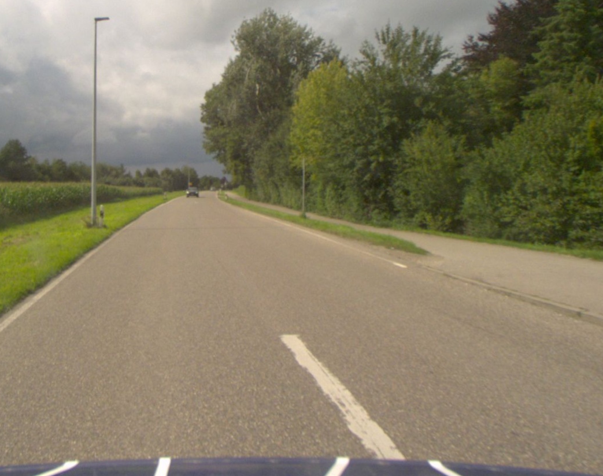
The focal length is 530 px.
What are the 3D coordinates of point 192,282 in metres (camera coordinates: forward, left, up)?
(8.86, 1.91, -0.77)

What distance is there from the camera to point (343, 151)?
30.2 meters

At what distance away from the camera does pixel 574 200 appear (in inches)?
667

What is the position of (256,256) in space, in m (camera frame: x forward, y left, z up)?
(12.29, 1.15, -0.41)

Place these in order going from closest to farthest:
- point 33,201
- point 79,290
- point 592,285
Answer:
point 79,290
point 592,285
point 33,201

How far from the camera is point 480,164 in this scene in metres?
19.8

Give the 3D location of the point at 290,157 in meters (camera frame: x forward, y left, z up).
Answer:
(42.81, 1.25, 6.46)

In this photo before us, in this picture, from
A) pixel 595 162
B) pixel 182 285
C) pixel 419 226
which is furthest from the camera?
pixel 419 226

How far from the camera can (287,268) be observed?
10703mm

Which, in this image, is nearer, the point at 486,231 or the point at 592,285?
the point at 592,285

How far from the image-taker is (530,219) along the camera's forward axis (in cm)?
1748

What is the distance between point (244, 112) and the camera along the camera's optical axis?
204 ft

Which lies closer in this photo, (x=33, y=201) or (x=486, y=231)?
(x=486, y=231)

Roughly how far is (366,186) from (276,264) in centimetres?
1761

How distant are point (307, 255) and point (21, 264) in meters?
6.47

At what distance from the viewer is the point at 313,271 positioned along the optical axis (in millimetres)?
10303

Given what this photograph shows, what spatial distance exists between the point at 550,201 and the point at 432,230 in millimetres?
5842

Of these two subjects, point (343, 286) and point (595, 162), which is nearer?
point (343, 286)

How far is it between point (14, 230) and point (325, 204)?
72.5 ft

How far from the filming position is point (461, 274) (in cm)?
1015

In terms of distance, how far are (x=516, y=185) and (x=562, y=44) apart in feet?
27.5

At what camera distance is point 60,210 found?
31.1 metres

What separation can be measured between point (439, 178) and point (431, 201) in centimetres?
97
